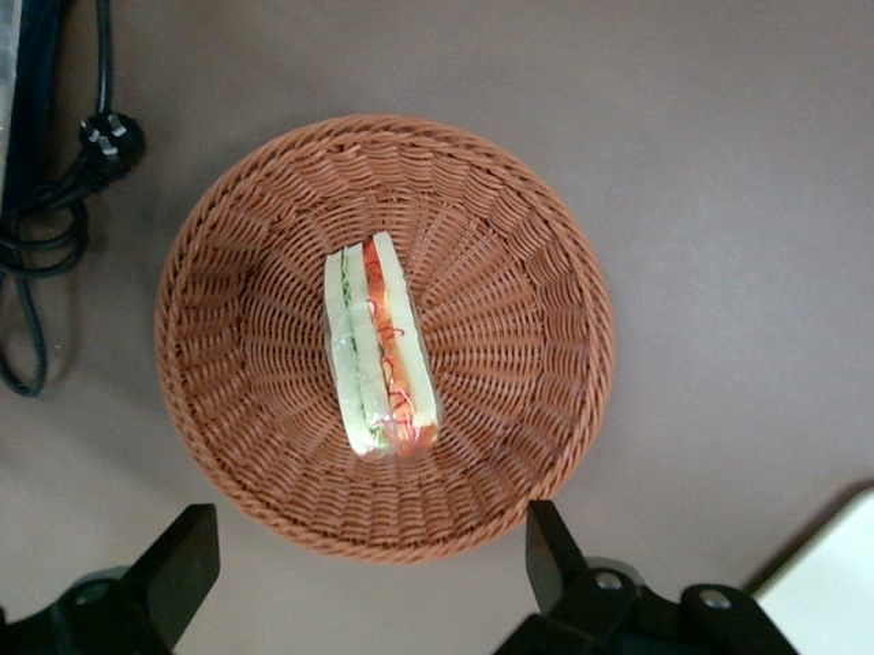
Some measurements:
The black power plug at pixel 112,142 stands 30 mm high.
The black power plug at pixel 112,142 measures 41 mm across.
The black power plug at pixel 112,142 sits 351 mm from the camera.
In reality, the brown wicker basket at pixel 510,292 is 291 mm wide.
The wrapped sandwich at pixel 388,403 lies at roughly 275 mm from the camera.
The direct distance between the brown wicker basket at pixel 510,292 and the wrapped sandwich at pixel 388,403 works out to 138 mm.
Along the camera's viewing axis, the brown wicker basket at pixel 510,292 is 370 mm out.
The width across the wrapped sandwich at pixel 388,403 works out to 52 mm.
